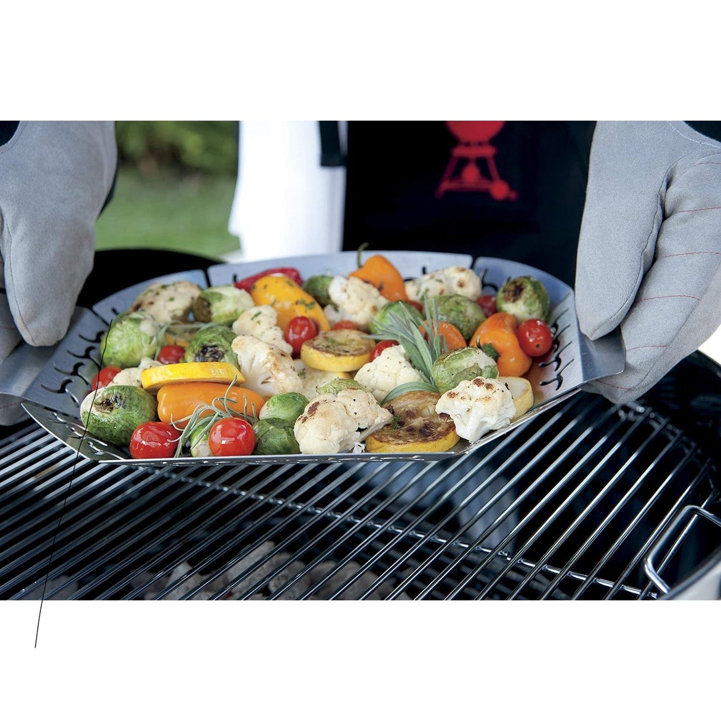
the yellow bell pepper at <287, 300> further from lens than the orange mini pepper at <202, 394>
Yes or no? yes
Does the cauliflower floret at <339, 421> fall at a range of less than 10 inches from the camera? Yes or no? no
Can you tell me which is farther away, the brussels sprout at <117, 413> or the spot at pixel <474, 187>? spot at pixel <474, 187>
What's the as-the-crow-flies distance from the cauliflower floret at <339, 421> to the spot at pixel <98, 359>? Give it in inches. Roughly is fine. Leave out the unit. 8
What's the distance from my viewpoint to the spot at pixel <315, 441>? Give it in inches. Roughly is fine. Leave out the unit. 23
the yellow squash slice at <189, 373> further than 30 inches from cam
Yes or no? no
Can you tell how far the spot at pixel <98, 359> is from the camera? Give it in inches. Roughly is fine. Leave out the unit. 28
